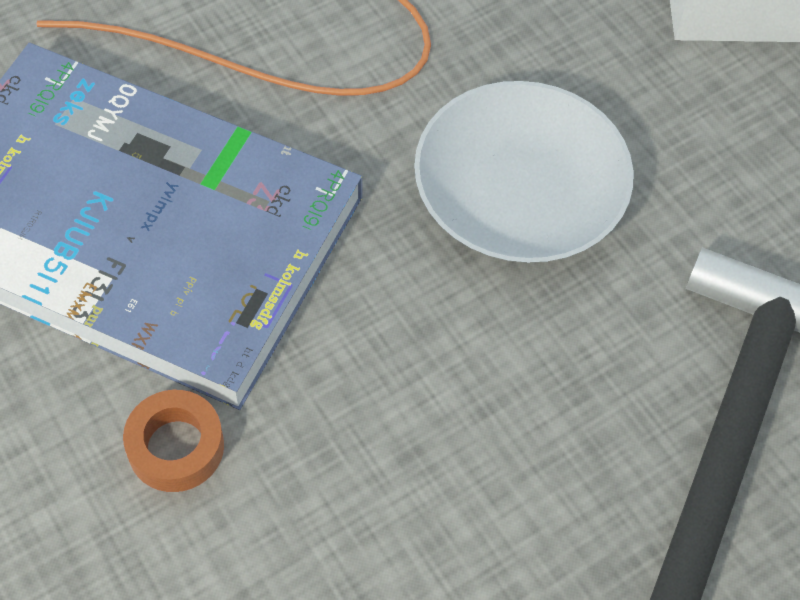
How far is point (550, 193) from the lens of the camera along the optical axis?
0.877 m

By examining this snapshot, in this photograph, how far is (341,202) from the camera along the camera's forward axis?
845 millimetres

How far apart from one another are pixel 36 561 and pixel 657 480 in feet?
1.137

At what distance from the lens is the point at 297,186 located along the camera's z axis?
33.44 inches

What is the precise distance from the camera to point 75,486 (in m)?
0.778

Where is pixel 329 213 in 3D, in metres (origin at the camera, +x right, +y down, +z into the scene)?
(-0.043, -0.052, 0.841)

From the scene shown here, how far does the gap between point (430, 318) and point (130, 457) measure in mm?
196

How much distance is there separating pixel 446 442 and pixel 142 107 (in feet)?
0.943

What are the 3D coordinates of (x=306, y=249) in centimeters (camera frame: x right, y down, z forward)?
(-5.6, -3.0, 82.8)

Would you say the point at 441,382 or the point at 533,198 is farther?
the point at 533,198

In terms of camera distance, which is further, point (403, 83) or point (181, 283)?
point (403, 83)

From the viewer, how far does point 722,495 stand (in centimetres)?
75.9

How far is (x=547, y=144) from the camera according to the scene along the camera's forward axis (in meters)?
0.895

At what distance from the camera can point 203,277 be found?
2.679ft

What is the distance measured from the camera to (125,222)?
0.834m

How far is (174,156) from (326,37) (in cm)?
15.0

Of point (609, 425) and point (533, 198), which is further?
point (533, 198)
